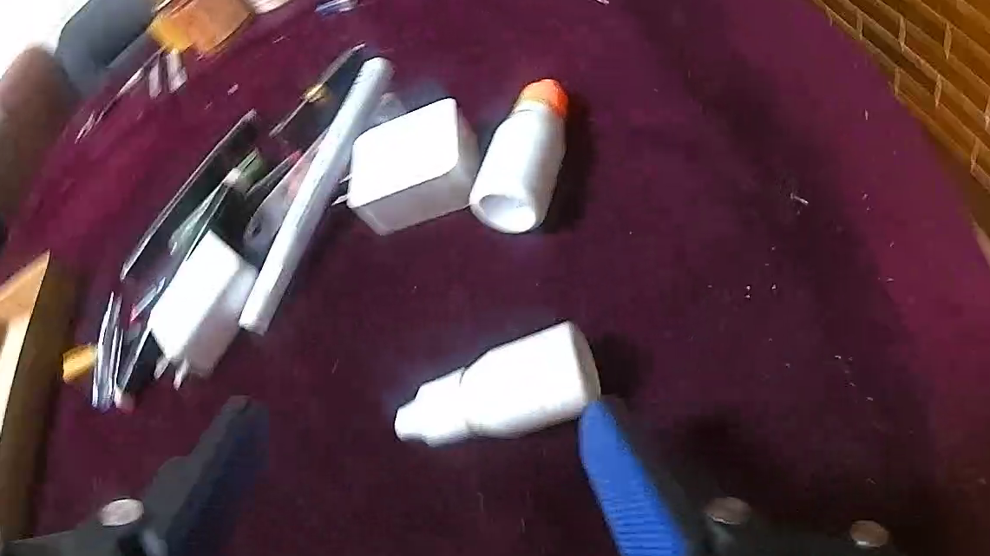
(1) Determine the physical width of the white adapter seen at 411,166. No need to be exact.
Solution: 6 cm
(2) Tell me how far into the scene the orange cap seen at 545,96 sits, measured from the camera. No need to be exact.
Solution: 21 cm
